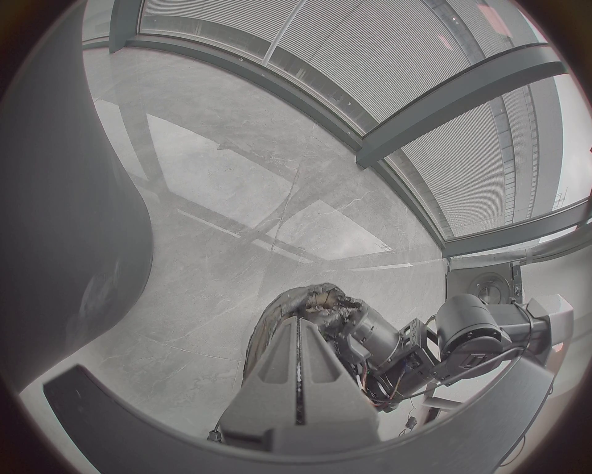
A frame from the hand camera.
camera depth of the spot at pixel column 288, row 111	0.560 meters
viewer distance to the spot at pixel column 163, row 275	0.271 meters
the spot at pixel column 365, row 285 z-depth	0.568 meters
